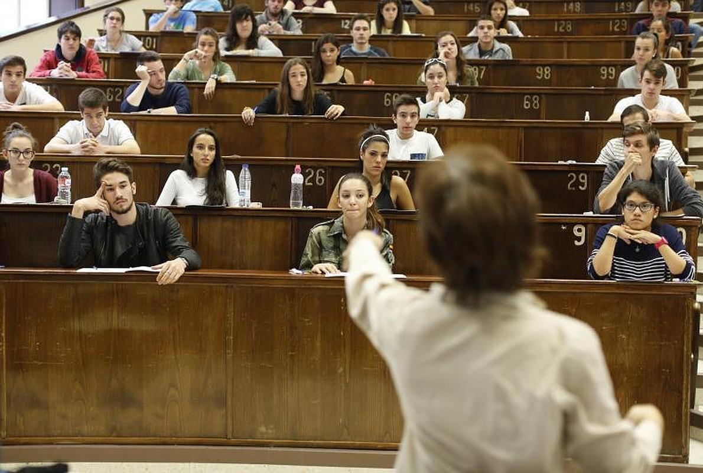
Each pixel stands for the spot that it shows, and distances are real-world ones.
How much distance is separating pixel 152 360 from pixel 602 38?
4.32 metres

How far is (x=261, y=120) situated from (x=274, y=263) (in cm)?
129

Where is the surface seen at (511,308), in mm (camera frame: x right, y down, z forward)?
(182, 82, 1036)

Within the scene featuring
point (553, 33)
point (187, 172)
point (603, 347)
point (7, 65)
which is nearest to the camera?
point (603, 347)

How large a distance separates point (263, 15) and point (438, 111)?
226 cm

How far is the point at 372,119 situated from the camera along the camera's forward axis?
179 inches

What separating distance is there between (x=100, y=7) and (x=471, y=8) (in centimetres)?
290

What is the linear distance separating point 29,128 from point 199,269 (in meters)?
1.81

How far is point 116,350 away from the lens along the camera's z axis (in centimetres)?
294

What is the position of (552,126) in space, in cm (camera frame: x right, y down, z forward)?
(98, -54, 447)

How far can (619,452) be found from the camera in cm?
105

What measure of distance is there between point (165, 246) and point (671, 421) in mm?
1807

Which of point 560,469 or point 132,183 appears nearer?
point 560,469

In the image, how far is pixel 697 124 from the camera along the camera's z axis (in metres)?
5.63

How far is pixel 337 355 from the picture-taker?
9.64 ft

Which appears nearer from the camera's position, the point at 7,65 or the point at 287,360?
the point at 287,360

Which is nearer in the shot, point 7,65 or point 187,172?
point 187,172

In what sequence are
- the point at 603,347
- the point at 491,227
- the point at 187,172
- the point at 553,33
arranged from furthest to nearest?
the point at 553,33 → the point at 187,172 → the point at 603,347 → the point at 491,227

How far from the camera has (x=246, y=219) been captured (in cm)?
343

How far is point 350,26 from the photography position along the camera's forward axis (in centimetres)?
652

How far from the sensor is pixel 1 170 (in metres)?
4.02

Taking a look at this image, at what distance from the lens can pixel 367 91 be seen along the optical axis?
16.6ft

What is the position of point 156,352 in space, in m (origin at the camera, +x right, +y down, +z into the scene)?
(-0.63, 0.37, 2.94)
